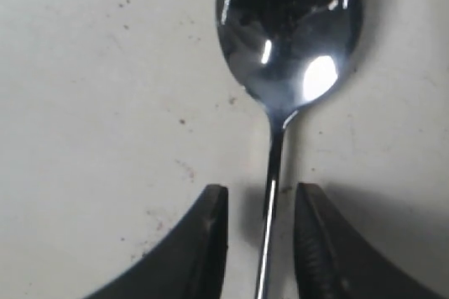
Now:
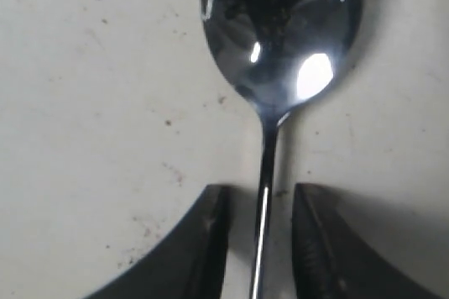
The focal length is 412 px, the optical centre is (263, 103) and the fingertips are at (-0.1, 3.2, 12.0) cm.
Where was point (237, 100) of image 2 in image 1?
[247, 100]
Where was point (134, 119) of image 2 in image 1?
[150, 118]
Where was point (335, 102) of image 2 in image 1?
[338, 103]
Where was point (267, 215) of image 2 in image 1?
[273, 209]
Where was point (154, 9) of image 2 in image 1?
[172, 16]
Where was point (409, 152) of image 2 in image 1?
[407, 151]
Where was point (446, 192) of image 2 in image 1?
[441, 190]
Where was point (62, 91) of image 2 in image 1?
[83, 91]
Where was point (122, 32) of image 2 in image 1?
[141, 37]
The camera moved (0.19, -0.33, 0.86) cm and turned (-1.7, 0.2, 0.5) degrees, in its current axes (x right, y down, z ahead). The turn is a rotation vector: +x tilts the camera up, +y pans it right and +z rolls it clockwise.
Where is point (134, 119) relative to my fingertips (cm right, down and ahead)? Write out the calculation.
Match in image 1: (150, 118)
Lens distortion: small
Without the rotation = (150, 118) rotated by (1.7, -0.2, -0.5) degrees = (149, 107)
Shift in x = 149 - 134 = 15 px
Pixels from centre = 149 - 263 = -114 px
Depth = (focal length * move right - pixels from centre * move ahead) / shift = (412 * 0.19 - (-114) * 0.86) / 15 = (78.28 - (-98.04)) / 15 = 176.32 / 15 = 11.8 cm
Right of the camera = (x - centre x) * depth / focal length = (134 - 263) * 11.8 / 412 = -3.7 cm
Down from the camera = (y - centre y) * depth / focal length = (119 - 103) * 11.8 / 412 = 0.5 cm
From the fingertips = (right, down, depth) - fingertips = (-3.7, 0.5, 11.8) - (-0.1, 3.2, 12.0) = (-3.6, -2.7, -0.2) cm
Would the fingertips close on that exact spot? no
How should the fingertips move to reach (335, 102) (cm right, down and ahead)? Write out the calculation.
Match in image 1: (338, 103)
Lens distortion: small, but there's too little parallax to triangulate reliably
Estimated depth: about 11.4 cm
Right of the camera = (x - centre x) * depth / focal length = (335 - 263) * 11.4 / 412 = 2.0 cm
Down from the camera = (y - centre y) * depth / focal length = (102 - 103) * 11.4 / 412 = 0.0 cm
From the fingertips = (right, down, depth) - fingertips = (2.0, 0.0, 11.4) - (-0.1, 3.2, 12.0) = (2.1, -3.2, -0.6) cm
Would the fingertips close on that exact spot? no
